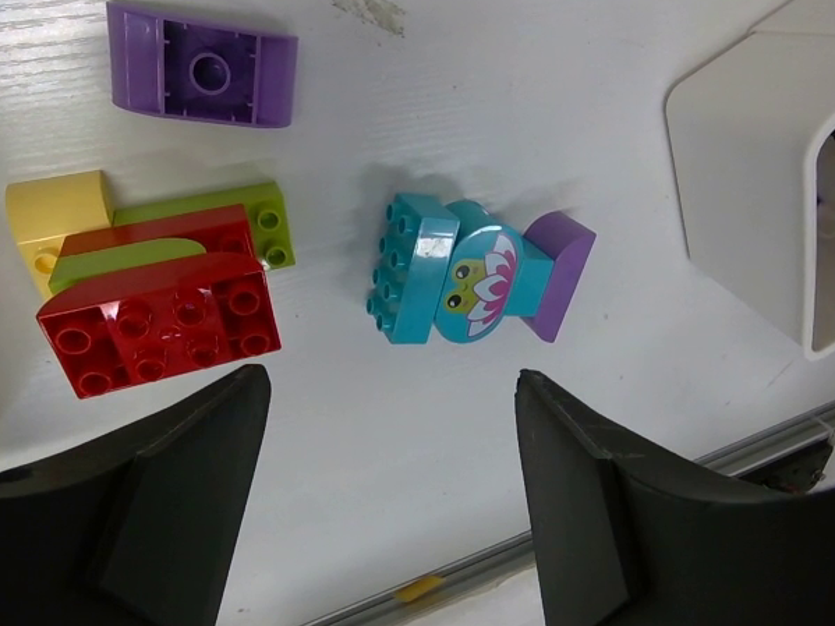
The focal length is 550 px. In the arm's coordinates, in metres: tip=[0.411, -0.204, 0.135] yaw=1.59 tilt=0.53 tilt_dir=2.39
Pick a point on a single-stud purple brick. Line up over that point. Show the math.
Single-stud purple brick: pixel (179, 69)
Where the gripper would land: (295, 234)
Error right in the picture: about -0.037 m
Error up in the picture: about 0.071 m
Picture right, in the arm's axes = (cos(yaw), sin(yaw)) = (cos(1.59), sin(1.59)) = (-0.019, 1.000)
Picture up, in the arm's axes = (-sin(yaw), cos(yaw)) = (-1.000, -0.019)
Move = error right * picture right + error up * picture up = -0.037 * (-0.019, 1.000) + 0.071 * (-1.000, -0.019) = (-0.070, -0.038) m
New position = tip + move = (0.411, -0.204) + (-0.070, -0.038) = (0.341, -0.242) m
Length of the move = sqrt((-0.070)^2 + (-0.038)^2) = 0.080 m
Lined up before the move (within 0.02 m)? 0.080 >= 0.02, so no
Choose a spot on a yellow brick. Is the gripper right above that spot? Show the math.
Yellow brick: pixel (49, 209)
Where the gripper would land: (295, 234)
Error right in the picture: about -0.090 m
Error up in the picture: about 0.027 m
Picture right, in the arm's axes = (cos(yaw), sin(yaw)) = (cos(1.59), sin(1.59)) = (-0.019, 1.000)
Picture up, in the arm's axes = (-sin(yaw), cos(yaw)) = (-1.000, -0.019)
Move = error right * picture right + error up * picture up = -0.090 * (-0.019, 1.000) + 0.027 * (-1.000, -0.019) = (-0.025, -0.091) m
New position = tip + move = (0.411, -0.204) + (-0.025, -0.091) = (0.386, -0.295) m
Length of the move = sqrt((-0.025)^2 + (-0.091)^2) = 0.094 m
Lined up (within 0.02 m)? 0.094 >= 0.02, so no
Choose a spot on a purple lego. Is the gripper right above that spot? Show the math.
Purple lego: pixel (554, 233)
Where the gripper would land: (295, 234)
Error right in the picture: about 0.127 m
Error up in the picture: about -0.011 m
Picture right, in the arm's axes = (cos(yaw), sin(yaw)) = (cos(1.59), sin(1.59)) = (-0.019, 1.000)
Picture up, in the arm's axes = (-sin(yaw), cos(yaw)) = (-1.000, -0.019)
Move = error right * picture right + error up * picture up = 0.127 * (-0.019, 1.000) + (-0.011) * (-1.000, -0.019) = (0.009, 0.127) m
New position = tip + move = (0.411, -0.204) + (0.009, 0.127) = (0.420, -0.077) m
Length of the move = sqrt(0.009^2 + 0.127^2) = 0.127 m
Lined up (within 0.02 m)? 0.127 >= 0.02, so no
